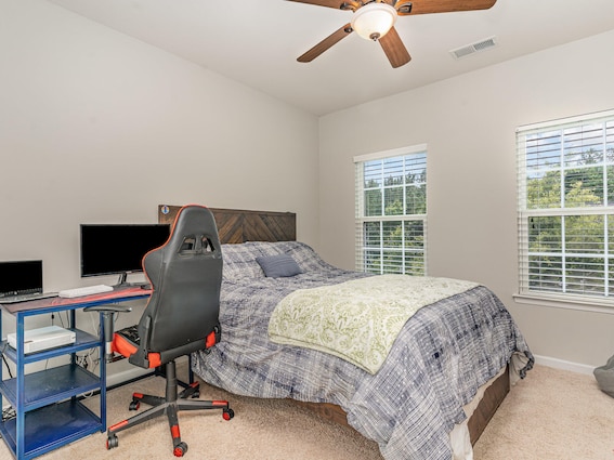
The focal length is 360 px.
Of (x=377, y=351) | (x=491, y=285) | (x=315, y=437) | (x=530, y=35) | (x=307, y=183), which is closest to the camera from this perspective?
(x=377, y=351)

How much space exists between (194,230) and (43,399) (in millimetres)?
1191

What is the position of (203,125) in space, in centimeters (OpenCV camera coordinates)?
(-100, -101, 346)

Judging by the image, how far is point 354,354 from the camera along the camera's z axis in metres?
1.75

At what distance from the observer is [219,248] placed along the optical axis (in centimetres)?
211

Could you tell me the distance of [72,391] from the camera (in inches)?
78.4

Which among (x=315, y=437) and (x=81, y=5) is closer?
(x=315, y=437)

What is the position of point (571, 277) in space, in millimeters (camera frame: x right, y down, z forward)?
(2283, 412, 3137)

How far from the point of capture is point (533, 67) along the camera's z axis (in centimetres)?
324

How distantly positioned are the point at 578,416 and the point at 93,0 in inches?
165

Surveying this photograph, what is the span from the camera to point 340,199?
4653mm

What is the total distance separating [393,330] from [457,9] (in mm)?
1687

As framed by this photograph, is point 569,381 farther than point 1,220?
Yes

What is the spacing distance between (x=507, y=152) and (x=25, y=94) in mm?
3875

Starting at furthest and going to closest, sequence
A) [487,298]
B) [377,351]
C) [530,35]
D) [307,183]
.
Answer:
[307,183], [530,35], [487,298], [377,351]

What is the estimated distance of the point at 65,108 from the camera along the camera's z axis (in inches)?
99.9

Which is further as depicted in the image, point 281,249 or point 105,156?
point 281,249

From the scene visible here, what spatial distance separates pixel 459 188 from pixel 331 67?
5.74 feet

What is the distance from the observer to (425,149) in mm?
3906

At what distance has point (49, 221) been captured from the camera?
245 cm

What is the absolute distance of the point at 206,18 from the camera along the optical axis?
266cm

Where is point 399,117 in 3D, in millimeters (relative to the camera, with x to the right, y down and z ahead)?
(1044, -1277, 4097)

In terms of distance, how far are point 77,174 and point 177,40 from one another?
1.36 meters
